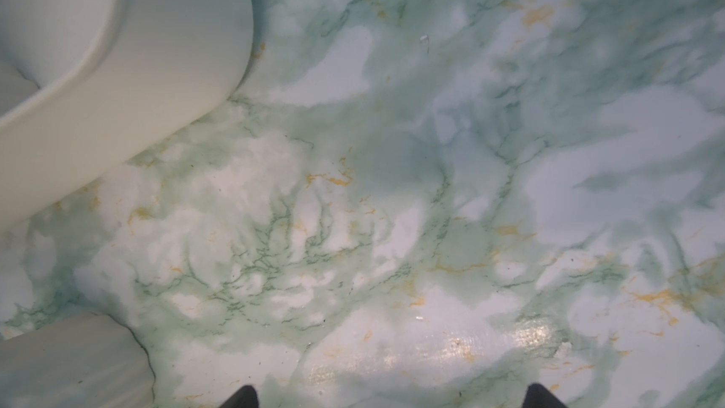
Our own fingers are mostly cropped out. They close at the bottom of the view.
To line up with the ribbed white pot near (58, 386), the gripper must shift left.
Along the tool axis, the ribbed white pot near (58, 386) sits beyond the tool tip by 0.05m.
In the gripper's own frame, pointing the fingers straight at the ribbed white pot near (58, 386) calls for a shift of 0.20m left and 0.06m down.
